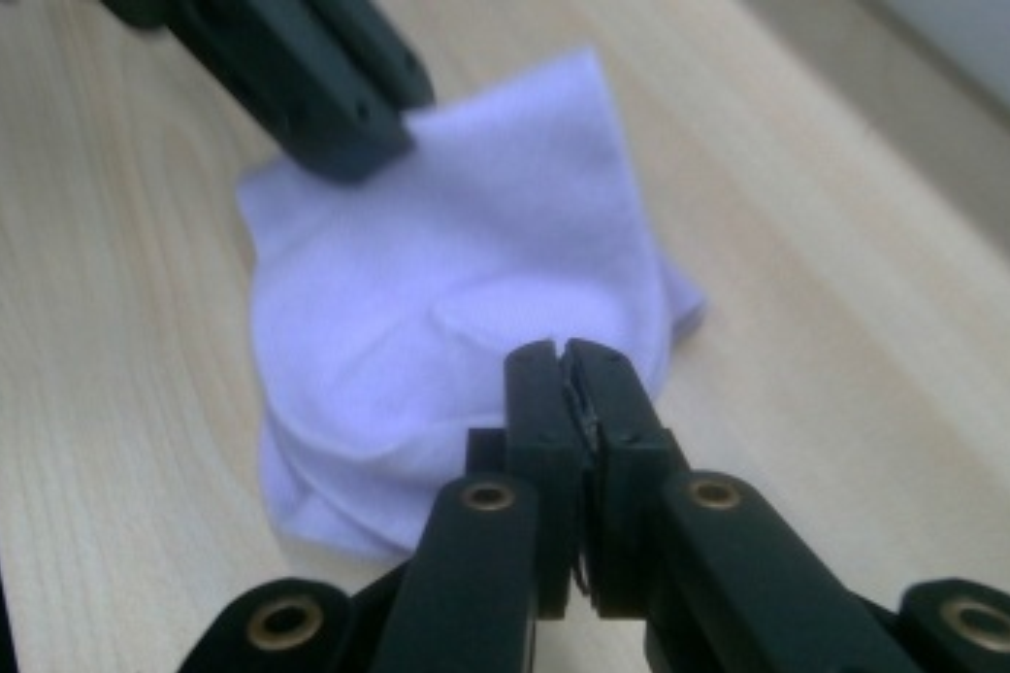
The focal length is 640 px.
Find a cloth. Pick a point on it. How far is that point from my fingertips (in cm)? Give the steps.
Where the fingertips would meet: pixel (552, 386), depth ≈ 11.2 cm
Cloth: pixel (464, 257), depth ≈ 11.6 cm
Ahead = object depth − fingertip depth = 11.6 − 11.2 = 0.4 cm
Right of the fingertips ≈ -1.6 cm
Down from the fingertips ≈ -2.3 cm
Total distance = √(ahead² + right² + down²) = √(0.4² + (-1.6)² + (-2.3)²) = 2.8 cm
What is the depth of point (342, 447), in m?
0.104
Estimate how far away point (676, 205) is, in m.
0.160
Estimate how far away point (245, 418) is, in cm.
14.4
